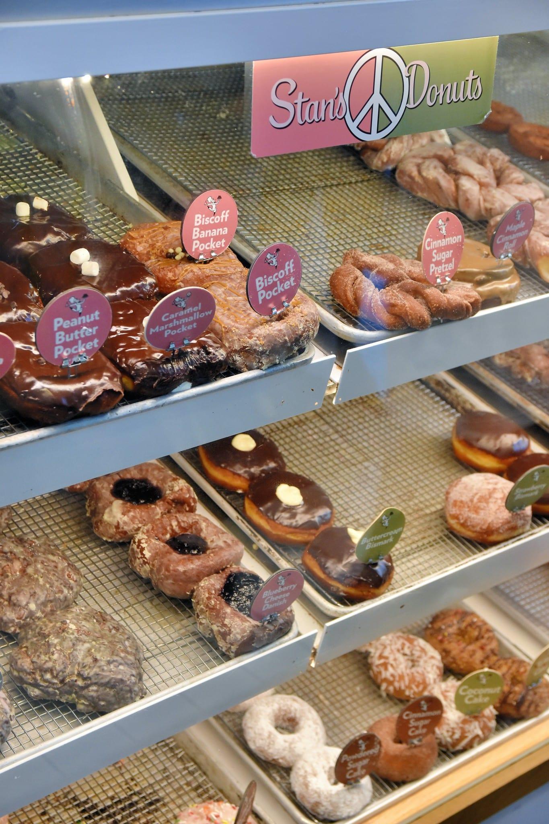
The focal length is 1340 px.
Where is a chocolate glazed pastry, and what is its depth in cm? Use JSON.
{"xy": [108, 277], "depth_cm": 102.0}
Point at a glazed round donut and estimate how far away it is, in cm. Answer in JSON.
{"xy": [182, 552], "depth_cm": 116.9}
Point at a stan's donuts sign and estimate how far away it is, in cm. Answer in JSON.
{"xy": [369, 93], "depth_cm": 101.4}
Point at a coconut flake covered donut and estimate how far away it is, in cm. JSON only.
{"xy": [285, 720], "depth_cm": 136.3}
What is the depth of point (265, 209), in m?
1.223
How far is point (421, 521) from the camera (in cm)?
137.9
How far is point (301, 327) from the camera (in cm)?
101.8
